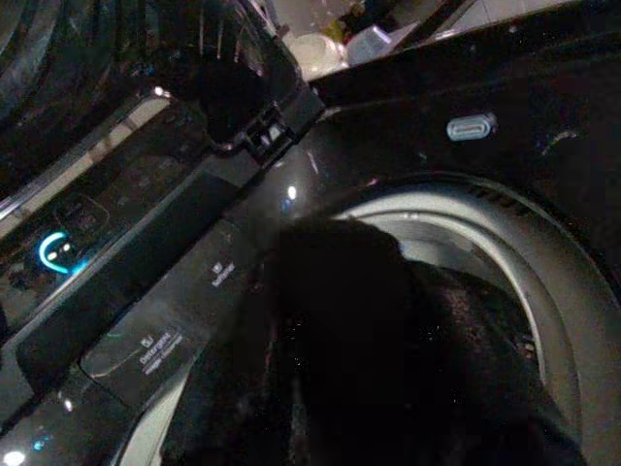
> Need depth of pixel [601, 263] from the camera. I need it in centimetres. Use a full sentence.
Looking through the camera, pixel [601, 263] is about 25.6cm away.
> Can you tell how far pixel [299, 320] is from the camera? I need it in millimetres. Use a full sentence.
Seen from the camera, pixel [299, 320] lies at a depth of 80mm.
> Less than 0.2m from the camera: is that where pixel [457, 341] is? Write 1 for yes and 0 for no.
1
